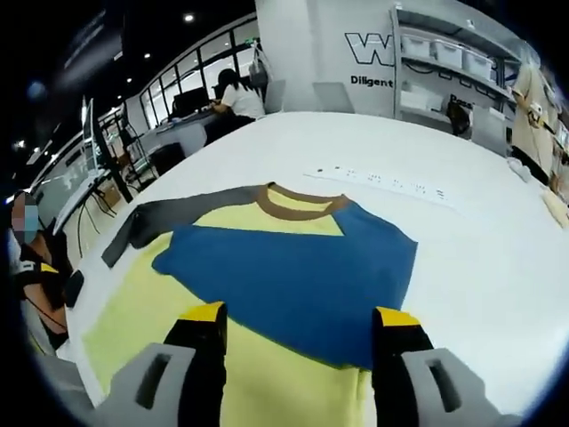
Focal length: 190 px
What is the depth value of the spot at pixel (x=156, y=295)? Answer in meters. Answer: 0.173 meters
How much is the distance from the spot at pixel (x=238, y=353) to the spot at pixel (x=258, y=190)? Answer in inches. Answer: 9.4 inches
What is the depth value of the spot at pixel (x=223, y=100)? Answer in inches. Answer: 56.2 inches
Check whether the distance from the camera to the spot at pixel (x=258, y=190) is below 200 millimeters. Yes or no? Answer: No
